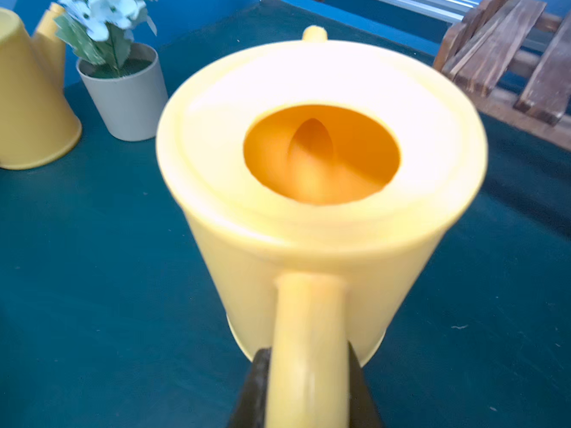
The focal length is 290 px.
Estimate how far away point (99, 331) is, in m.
0.222
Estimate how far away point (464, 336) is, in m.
0.235
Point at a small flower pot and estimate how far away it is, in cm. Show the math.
Position in the image: (131, 97)
Edges: (95, 104), (164, 84)
Apparent size = √((164 − 95)² + (104 − 84)²) = 72 px
True size ≈ 7.8 cm
Distance = focal length × true size / apparent size = 290 × 7.8 / 72 = 31.4 cm
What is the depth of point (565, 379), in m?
0.220
